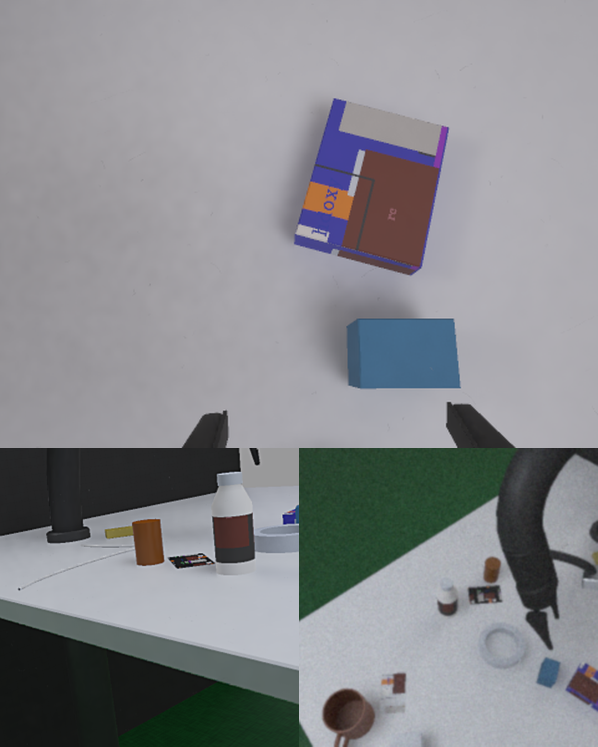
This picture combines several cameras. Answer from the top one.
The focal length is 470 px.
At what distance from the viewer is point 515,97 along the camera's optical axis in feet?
1.040

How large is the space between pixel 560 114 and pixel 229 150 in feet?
0.720

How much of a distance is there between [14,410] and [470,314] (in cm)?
25.5

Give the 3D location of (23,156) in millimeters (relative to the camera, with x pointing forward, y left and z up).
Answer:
(294, 169, 41)

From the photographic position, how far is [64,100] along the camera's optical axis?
30.7cm

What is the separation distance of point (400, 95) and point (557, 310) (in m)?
0.165

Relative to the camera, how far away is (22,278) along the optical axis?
27.3 cm

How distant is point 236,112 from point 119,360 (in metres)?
0.164

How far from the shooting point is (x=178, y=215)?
286mm

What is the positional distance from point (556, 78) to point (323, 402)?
263 mm

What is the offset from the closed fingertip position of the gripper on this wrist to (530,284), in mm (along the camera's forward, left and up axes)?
(136, -126, 23)

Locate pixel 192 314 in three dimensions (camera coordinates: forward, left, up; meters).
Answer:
(0.269, 0.060, -0.051)

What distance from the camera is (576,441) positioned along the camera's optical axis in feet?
0.837

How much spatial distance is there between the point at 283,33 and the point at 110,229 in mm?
173

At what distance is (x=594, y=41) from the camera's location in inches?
13.08

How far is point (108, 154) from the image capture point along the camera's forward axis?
297mm

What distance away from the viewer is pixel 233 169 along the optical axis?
29.6 cm

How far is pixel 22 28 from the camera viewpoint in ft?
1.054

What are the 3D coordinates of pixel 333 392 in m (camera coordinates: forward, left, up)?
(0.259, -0.019, -0.092)
